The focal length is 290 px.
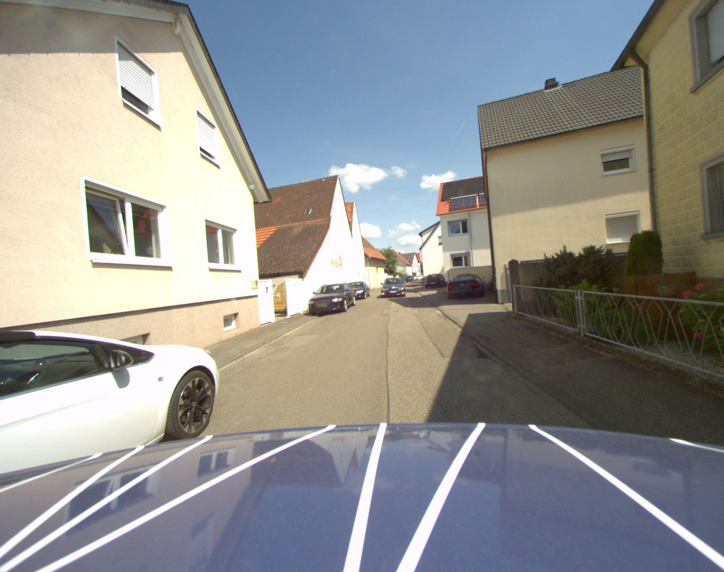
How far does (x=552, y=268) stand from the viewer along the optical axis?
732 cm

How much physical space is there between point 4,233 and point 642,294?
383 inches

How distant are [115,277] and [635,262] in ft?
33.8

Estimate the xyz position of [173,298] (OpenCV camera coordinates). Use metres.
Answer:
(-4.26, 0.27, 7.01)

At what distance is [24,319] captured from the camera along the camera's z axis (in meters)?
4.29

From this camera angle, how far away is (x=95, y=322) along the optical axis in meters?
5.25

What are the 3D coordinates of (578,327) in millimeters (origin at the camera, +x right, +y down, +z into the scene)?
(3949, 749, 4997)

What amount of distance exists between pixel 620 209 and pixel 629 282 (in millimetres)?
6167

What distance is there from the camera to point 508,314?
9.57 meters

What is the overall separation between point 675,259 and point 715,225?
122 cm

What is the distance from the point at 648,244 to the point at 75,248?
413 inches

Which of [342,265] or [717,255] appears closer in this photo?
[717,255]

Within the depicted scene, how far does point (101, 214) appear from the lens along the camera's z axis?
579 centimetres

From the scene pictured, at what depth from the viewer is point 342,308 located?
1376cm

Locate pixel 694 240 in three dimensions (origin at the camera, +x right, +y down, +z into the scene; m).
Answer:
(6.75, -0.92, 5.35)

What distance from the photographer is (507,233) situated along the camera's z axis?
11551 mm

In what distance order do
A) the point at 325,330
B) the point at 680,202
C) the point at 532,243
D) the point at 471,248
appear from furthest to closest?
the point at 471,248 > the point at 532,243 > the point at 325,330 > the point at 680,202

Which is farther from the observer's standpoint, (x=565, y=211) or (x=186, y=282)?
(x=565, y=211)

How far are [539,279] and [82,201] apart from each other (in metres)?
10.1

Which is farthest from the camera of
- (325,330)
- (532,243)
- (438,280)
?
(438,280)

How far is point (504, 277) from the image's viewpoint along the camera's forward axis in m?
11.7

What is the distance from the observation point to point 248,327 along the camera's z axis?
10.5 metres

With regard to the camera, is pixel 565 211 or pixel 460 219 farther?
pixel 460 219
